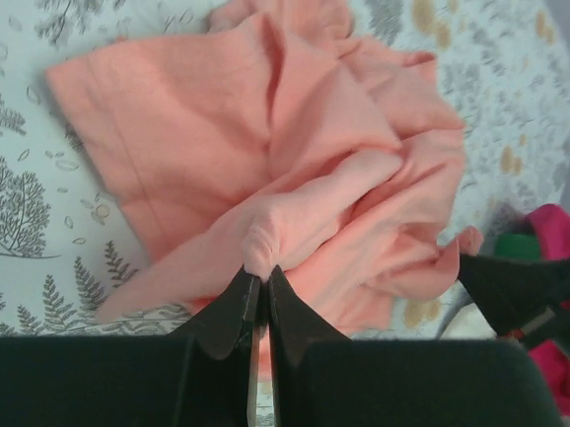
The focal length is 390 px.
Seen from the camera, pixel [102, 292] lies at a depth of 22.7 cm.
From where the picture was taken, pixel [18, 237] is about 19.7 cm away.
A string stretched from pixel [136, 49] to pixel [369, 292] would measure 25.3 cm.
In camera coordinates, pixel [369, 292] has a depth of 33.4 cm.
Of pixel [43, 154] and pixel [488, 35], the one with the larger depth is pixel [488, 35].
As the crow flies, pixel [550, 47] to pixel [18, 237] is 72.6 cm.
Of pixel [136, 49] and pixel [550, 47], the camera is closer to pixel [136, 49].
The estimated distance from pixel [102, 292] to pixel [43, 154] is 8.6 cm.
